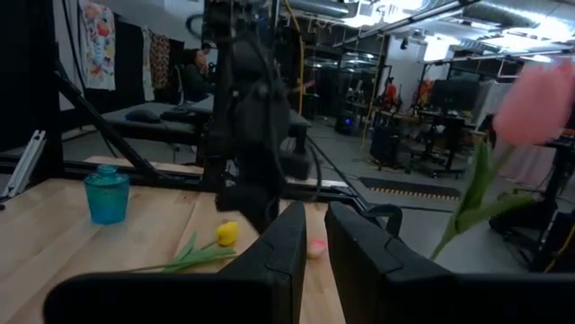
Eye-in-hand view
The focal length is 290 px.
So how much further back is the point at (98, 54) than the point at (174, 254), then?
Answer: 124.8 inches
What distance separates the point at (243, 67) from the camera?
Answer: 15.9 inches
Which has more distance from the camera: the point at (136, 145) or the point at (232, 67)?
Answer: the point at (136, 145)
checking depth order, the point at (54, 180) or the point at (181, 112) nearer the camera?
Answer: the point at (54, 180)
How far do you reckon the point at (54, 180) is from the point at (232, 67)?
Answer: 21.2 inches
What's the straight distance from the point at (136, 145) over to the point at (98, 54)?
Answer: 135.3 inches
